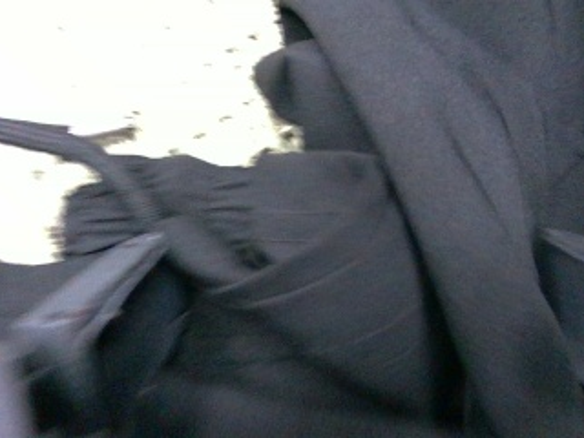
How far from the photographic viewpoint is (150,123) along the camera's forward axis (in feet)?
0.50

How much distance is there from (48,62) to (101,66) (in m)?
0.02

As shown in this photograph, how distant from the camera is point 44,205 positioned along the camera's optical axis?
0.14 meters

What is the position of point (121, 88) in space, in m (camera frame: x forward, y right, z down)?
(0.158, -0.065, -0.050)

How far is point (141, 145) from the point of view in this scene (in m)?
0.15

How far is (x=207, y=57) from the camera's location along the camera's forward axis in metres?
0.15

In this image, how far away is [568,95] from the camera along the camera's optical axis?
0.356ft

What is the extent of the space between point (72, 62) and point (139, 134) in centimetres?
4.5

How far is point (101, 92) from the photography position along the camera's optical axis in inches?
6.26

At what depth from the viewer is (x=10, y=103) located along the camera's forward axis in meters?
0.16

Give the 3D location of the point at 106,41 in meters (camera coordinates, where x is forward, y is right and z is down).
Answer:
(0.163, -0.073, -0.071)

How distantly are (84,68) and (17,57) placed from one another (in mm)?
31

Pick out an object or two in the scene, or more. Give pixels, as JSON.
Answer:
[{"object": "dark garment", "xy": [378, 274]}]

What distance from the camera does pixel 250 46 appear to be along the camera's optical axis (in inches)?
5.89

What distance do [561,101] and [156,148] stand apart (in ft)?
0.44
